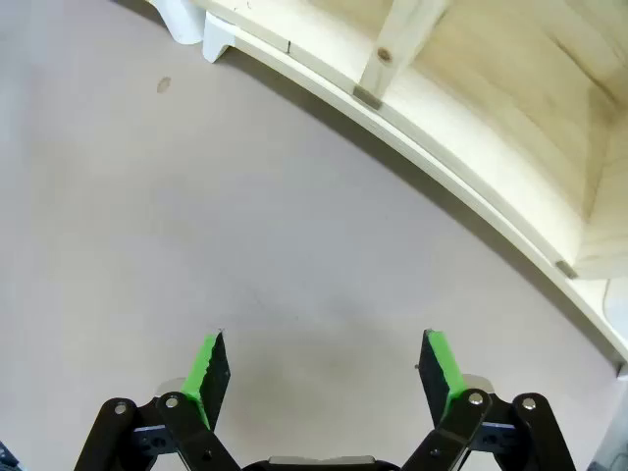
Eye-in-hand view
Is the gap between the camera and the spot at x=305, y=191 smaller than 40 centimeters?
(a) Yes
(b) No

a

